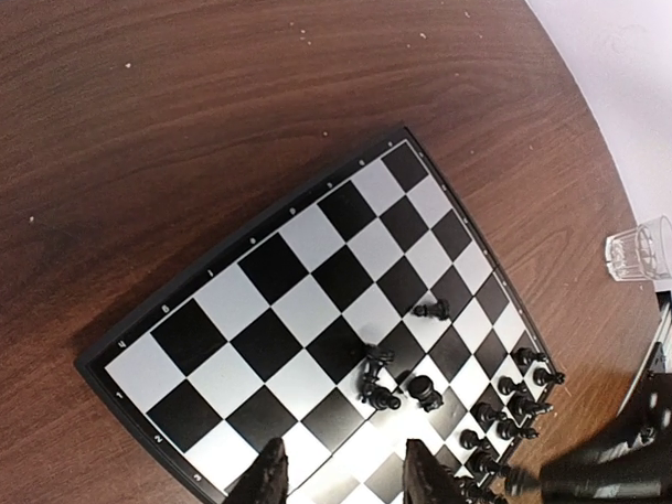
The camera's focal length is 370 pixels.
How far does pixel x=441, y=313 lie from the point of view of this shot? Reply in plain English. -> Looks like 25.6 centimetres.
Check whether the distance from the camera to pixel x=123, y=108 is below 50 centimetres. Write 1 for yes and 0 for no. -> 1
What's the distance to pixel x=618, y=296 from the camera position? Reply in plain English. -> Approximately 41.5 centimetres.
